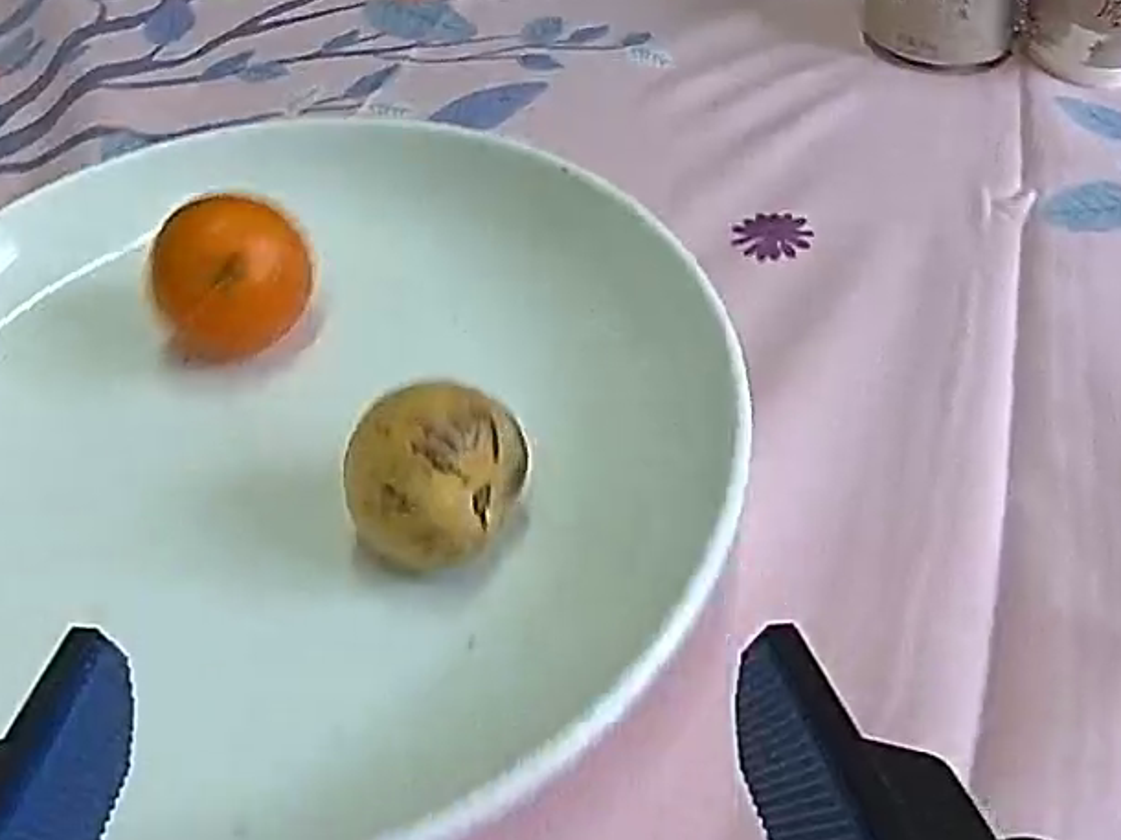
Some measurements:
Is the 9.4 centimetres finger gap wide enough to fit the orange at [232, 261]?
Yes.
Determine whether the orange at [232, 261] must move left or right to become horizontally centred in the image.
right
